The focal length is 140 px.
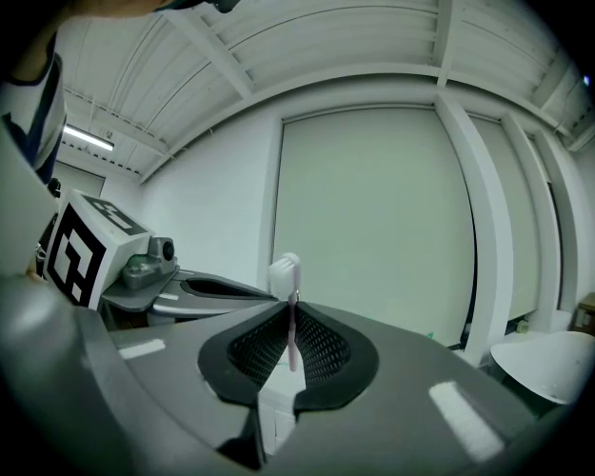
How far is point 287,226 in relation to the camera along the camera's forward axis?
1.111 m

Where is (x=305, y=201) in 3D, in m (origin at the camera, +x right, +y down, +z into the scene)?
(0.059, -0.284, 1.091)

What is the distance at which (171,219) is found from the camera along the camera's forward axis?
158.8 cm

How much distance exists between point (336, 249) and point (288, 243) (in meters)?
0.355

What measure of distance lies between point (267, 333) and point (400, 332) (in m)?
0.073

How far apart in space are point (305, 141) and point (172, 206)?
194.9cm

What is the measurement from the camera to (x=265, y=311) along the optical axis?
0.088 m

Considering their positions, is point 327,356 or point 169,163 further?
point 169,163

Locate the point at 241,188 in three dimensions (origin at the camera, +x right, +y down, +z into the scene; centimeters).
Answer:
(-47.2, -41.3, 113.0)

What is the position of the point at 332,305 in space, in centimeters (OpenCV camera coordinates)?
(24.2, 46.0, 92.4)

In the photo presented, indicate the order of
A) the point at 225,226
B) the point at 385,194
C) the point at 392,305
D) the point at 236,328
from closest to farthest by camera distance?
the point at 236,328
the point at 392,305
the point at 385,194
the point at 225,226

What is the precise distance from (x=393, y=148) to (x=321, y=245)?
3.155 ft

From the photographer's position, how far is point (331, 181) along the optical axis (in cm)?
104.3

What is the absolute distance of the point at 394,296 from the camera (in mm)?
810

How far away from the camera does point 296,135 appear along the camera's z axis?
3.973 ft

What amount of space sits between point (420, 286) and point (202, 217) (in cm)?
192.3

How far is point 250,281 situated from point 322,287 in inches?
19.66

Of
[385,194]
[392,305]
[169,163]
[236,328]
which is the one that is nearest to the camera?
[236,328]

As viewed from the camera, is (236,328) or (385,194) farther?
(385,194)

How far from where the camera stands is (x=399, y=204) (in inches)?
34.04

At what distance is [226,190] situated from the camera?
1204 millimetres

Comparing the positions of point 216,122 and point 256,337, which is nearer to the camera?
point 256,337

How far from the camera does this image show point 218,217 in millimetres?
1186
